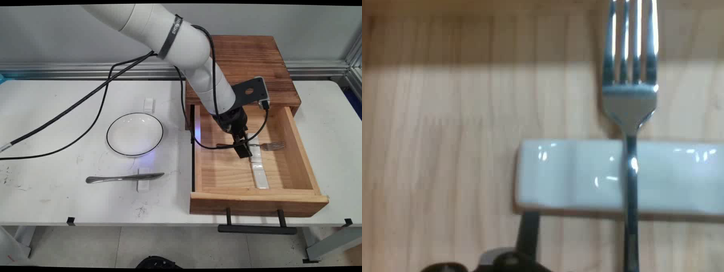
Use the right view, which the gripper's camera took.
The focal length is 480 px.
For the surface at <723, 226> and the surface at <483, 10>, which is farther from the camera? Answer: surface at <483, 10>
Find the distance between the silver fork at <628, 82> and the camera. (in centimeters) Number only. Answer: 24.4
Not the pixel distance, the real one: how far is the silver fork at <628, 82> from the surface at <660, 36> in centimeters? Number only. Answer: 3.6
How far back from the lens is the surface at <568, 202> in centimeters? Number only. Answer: 23.2
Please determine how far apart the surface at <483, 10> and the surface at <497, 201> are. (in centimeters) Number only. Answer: 10.5
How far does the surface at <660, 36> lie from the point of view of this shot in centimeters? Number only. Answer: 25.9
